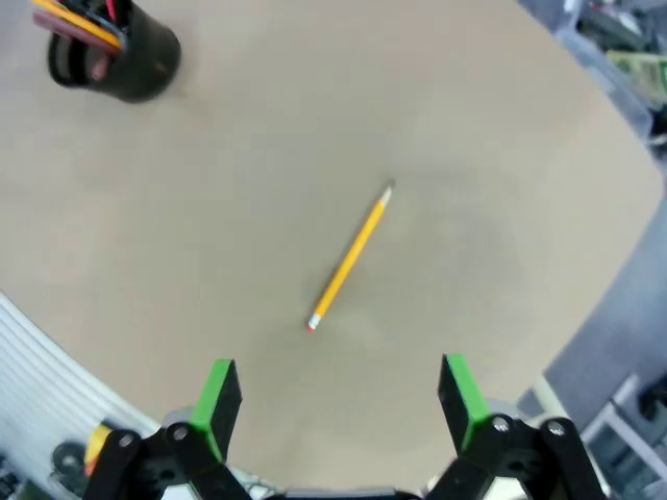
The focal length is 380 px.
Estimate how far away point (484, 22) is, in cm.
29.1
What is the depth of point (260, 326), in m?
0.357
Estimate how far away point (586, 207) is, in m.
0.336
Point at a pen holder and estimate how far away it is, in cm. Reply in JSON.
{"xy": [144, 68], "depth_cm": 24.6}
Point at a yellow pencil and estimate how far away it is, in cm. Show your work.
Position in the image: (344, 270)
Edge pixels: (309, 330), (393, 184)
Size in the image = sqrt((393 - 309)^2 + (330 - 184)^2) = 168 px
Real size ≈ 15.5 cm
Depth = focal length * real size / size in the image = 380 * 15.5 / 168 = 35.1 cm
